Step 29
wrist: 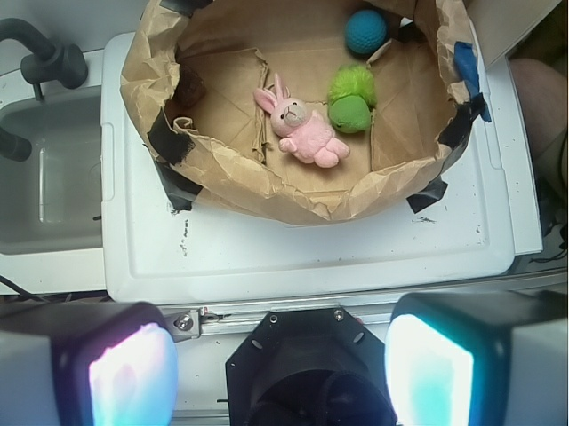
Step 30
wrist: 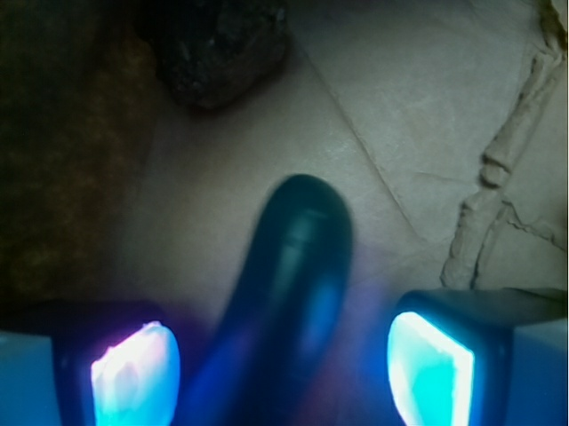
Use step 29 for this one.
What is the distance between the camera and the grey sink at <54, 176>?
38.9 centimetres.
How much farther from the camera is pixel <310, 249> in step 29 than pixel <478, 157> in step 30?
22.1 centimetres.
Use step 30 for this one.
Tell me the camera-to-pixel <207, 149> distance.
8.5 centimetres.
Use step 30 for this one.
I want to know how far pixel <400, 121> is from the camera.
7.4 centimetres.
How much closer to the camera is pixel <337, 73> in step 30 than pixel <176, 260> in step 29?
21.8 centimetres.
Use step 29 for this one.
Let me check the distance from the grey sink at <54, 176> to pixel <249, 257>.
30.9 centimetres.
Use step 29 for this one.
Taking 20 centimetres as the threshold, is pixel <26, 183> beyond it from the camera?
Yes.
